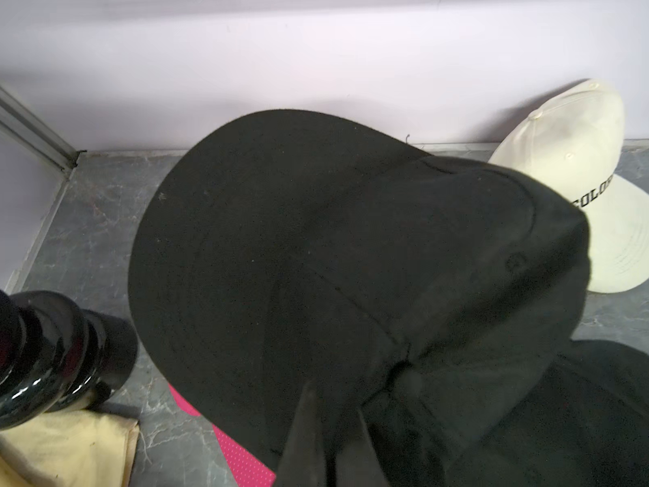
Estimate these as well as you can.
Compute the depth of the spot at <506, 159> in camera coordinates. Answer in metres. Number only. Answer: 0.323
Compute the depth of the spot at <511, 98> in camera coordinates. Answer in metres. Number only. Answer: 0.365
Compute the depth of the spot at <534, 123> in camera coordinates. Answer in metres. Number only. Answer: 0.324
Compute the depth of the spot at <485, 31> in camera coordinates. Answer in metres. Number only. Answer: 0.299
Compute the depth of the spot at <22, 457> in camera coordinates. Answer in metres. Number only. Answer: 0.274
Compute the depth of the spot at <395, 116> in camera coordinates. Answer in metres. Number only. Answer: 0.392
